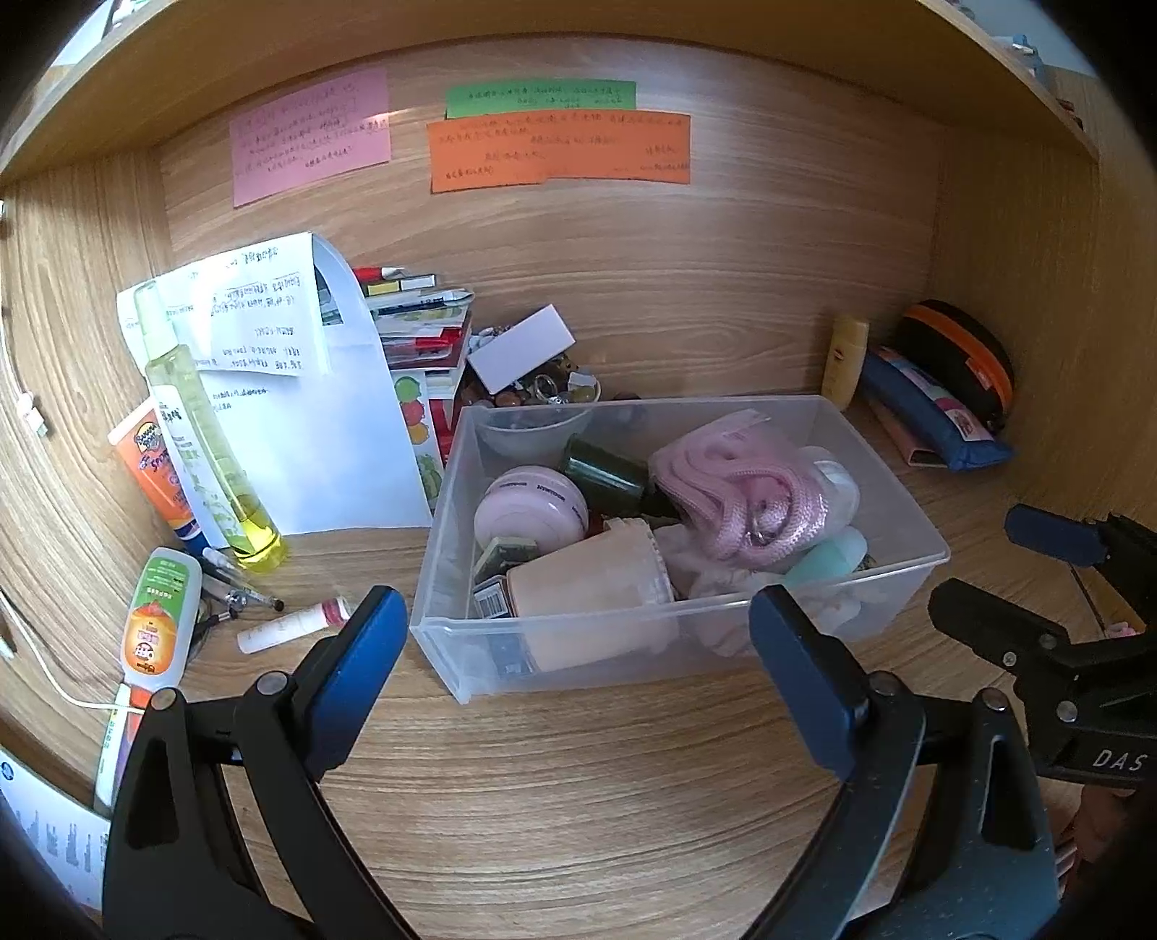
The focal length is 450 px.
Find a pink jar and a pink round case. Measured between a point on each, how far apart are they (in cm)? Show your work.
Pink jar: pixel (588, 588), depth ≈ 18.3 cm
Pink round case: pixel (532, 502), depth ≈ 22.1 cm
Difference across the image ≈ 4.3 cm
Depth difference = 22.1 − 18.3 = 3.8 cm
Straight-line distance = √(difference across the image² + depth difference²) = √(4.3² + 3.8²) = 5.7 cm
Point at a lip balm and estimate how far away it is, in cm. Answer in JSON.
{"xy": [289, 625], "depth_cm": 21.5}
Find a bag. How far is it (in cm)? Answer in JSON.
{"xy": [744, 499], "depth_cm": 20.6}
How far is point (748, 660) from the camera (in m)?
0.20
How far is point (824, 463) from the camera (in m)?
0.23
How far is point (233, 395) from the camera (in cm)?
22.4
